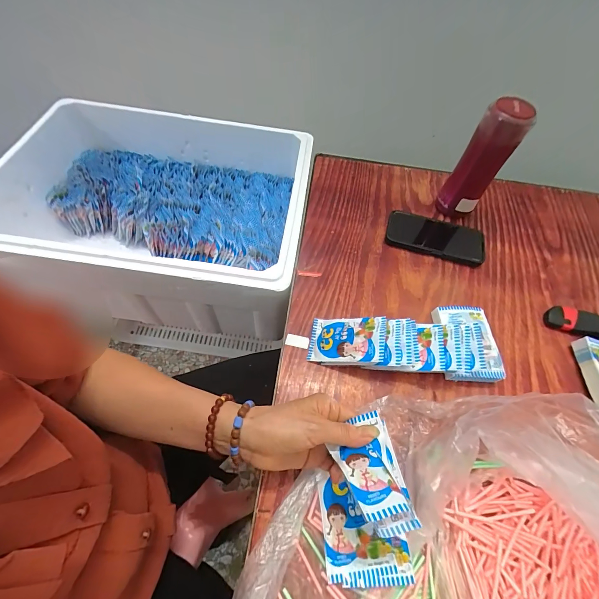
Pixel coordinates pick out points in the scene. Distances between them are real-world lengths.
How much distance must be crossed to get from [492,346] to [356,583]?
0.321 metres

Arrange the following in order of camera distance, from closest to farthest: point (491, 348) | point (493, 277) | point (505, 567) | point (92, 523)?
point (92, 523) → point (505, 567) → point (491, 348) → point (493, 277)

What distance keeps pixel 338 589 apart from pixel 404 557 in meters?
0.071

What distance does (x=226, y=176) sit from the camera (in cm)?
75.5

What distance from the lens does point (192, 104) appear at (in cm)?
59.7

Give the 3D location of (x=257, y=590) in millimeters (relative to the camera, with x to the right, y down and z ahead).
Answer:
(-37, 257, 268)

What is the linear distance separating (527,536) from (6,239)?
0.772 metres

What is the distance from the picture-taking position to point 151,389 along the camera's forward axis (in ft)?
1.010

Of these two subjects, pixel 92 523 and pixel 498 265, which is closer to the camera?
pixel 92 523

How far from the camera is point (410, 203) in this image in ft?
1.932

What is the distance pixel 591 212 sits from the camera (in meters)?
0.604

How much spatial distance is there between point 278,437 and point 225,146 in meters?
0.665

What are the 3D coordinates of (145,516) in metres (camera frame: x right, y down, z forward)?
(-0.163, 0.229, 0.320)

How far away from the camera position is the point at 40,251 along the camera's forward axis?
1.523 feet

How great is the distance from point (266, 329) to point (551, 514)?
0.451 meters

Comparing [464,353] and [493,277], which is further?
[493,277]

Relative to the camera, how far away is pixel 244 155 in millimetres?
721

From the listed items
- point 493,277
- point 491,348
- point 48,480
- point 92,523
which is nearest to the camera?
point 48,480

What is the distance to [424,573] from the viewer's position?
30.0 centimetres

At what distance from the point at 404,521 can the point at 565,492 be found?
0.439ft

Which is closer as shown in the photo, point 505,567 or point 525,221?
point 505,567

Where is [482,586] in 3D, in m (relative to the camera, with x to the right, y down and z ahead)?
(0.175, 0.274, 0.290)

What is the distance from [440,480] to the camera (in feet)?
0.983
